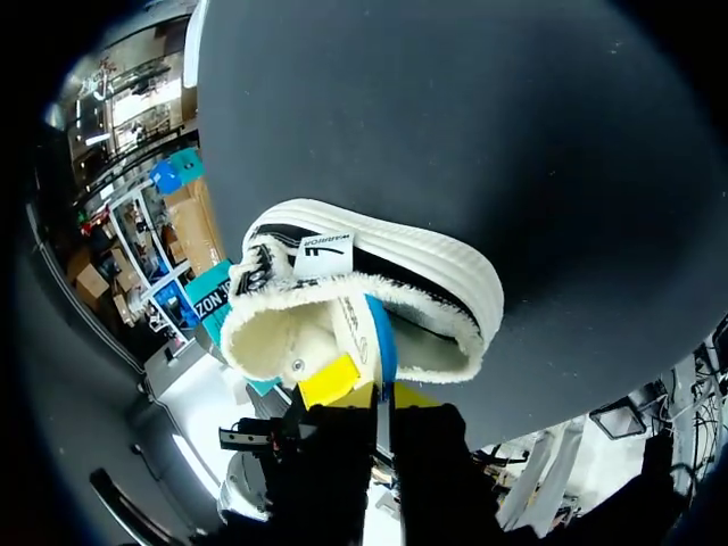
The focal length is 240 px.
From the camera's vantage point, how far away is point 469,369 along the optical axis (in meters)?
0.111

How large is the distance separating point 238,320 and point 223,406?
12.429 ft

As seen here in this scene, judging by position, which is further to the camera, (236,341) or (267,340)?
(267,340)

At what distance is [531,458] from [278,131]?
6.383 feet

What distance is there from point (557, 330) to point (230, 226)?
512 mm

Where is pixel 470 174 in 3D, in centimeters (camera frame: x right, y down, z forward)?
(4.5, -5.7, 10.2)

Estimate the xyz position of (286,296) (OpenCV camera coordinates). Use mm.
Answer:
(-45, 3, 110)

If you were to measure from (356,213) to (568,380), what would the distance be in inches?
7.77

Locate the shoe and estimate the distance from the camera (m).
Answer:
[387, 256], 0.117 m

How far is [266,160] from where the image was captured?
201 mm

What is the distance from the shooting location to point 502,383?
0.167m

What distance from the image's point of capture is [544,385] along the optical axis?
0.451 feet

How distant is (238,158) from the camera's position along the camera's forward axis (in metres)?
0.237

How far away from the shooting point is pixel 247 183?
254 millimetres

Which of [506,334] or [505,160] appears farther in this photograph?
[506,334]

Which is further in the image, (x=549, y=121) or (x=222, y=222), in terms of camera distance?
(x=222, y=222)

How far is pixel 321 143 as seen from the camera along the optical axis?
148mm

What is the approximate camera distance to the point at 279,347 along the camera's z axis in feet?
0.522
